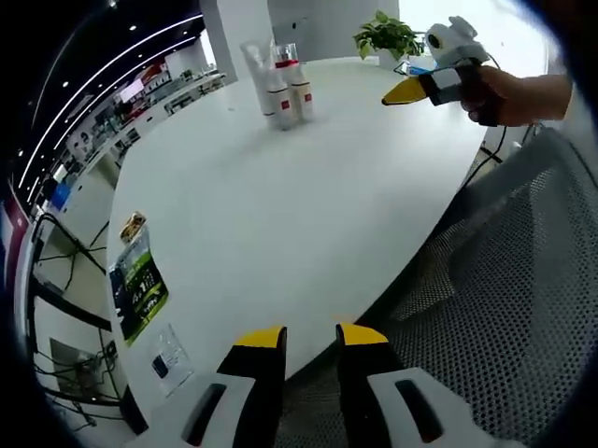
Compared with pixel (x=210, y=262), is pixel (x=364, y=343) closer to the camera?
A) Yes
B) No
A) Yes
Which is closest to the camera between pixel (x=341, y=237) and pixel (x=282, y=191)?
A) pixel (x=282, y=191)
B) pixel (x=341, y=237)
B) pixel (x=341, y=237)
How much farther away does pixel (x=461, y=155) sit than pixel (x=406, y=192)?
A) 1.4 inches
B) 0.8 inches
A) 1.4 inches
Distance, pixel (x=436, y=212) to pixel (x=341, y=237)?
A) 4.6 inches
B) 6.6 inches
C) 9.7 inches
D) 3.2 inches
A) 4.6 inches
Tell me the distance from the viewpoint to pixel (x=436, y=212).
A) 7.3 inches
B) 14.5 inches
A) 7.3 inches
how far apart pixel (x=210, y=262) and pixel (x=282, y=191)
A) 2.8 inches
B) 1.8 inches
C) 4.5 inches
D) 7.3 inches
C) 4.5 inches
